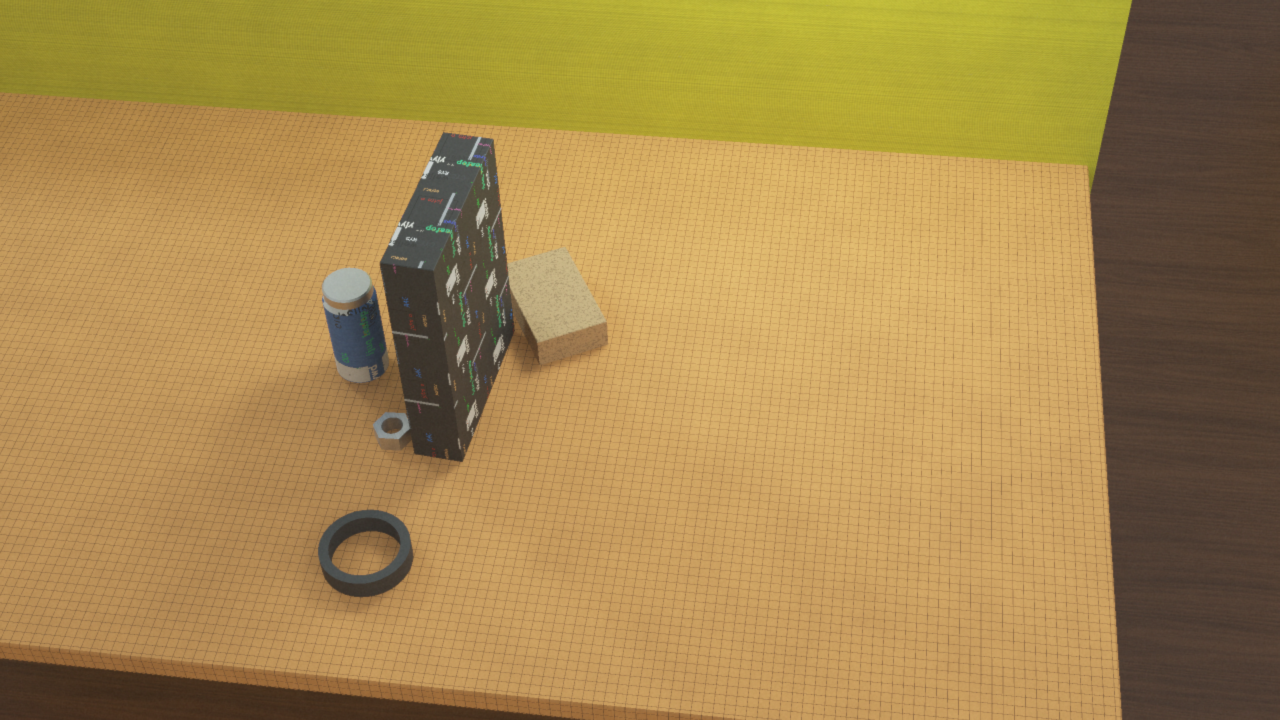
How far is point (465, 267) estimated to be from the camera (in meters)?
1.84

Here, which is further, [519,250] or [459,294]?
[519,250]

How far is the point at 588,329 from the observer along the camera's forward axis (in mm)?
2032

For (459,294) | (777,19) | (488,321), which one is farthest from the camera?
(777,19)

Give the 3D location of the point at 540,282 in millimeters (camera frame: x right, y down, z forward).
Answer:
(-119, -93, 2082)

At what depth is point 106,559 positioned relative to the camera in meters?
1.86

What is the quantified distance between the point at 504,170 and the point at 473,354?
0.44 m

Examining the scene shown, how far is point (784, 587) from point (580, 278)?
1.585 feet

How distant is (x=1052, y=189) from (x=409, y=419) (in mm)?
892

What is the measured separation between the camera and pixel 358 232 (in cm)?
221.0

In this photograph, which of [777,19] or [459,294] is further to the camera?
[777,19]

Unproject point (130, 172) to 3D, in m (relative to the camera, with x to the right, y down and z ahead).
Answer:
(-0.673, -0.248, 2.302)

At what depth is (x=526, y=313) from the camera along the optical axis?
6.714 feet

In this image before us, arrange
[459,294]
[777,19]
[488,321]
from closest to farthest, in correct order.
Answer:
[459,294]
[488,321]
[777,19]

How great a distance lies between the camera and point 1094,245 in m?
3.19

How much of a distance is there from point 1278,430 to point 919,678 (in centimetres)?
139.1

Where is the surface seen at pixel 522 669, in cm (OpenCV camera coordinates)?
(-11.8, 31.2, 175.4)

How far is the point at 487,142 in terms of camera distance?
1.86 metres

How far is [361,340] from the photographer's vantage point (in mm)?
1974

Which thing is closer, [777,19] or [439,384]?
[439,384]

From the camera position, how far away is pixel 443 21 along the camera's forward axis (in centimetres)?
223.6

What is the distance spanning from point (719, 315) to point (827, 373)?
157mm

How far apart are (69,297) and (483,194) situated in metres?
0.61
